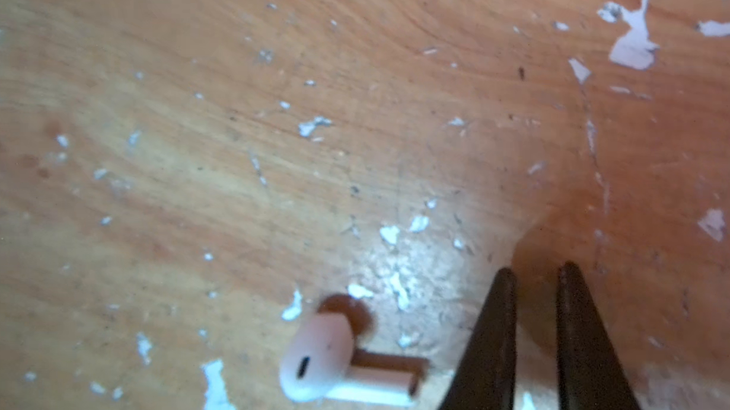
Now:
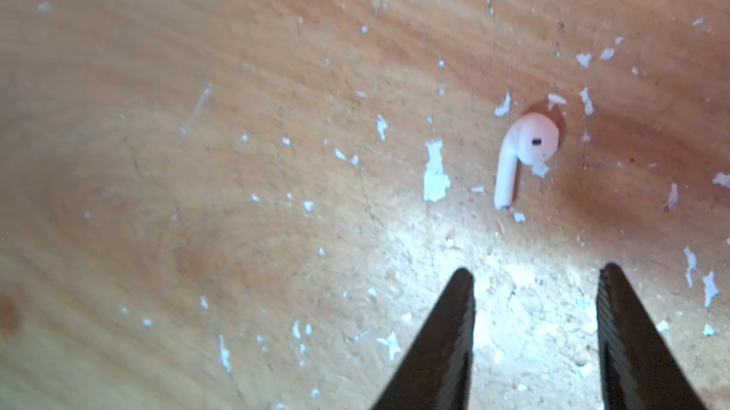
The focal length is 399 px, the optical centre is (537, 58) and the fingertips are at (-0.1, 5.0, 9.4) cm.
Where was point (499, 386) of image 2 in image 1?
out of view
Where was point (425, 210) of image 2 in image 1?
out of view
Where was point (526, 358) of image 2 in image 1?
out of view
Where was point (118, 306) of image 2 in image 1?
out of view
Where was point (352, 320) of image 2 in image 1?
out of view
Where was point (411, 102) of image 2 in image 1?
[176, 311]
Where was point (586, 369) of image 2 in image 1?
out of view
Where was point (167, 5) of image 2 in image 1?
out of view
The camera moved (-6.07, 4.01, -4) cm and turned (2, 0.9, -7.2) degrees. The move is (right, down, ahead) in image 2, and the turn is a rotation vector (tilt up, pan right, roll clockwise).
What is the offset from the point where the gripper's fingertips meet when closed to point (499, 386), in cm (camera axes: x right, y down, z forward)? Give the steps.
In image 1: out of view, so can't triangulate
Depth: about 13.8 cm
Right of the camera: about -1.3 cm
Down from the camera: about 10.7 cm
From the fingertips = (right, down, depth) - fingertips = (-1.3, 10.7, 13.8) - (-0.1, 5.0, 9.4) = (-1.2, 5.7, 4.4) cm
Between the fingers? no
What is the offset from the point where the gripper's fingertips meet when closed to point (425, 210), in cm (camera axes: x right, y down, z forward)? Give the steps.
In image 1: out of view, so can't triangulate
Depth: about 14.2 cm
Right of the camera: about -4.0 cm
Down from the camera: about 5.1 cm
From the fingertips = (right, down, depth) - fingertips = (-4.0, 5.1, 14.2) - (-0.1, 5.0, 9.4) = (-3.9, 0.1, 4.8) cm
Between the fingers? no
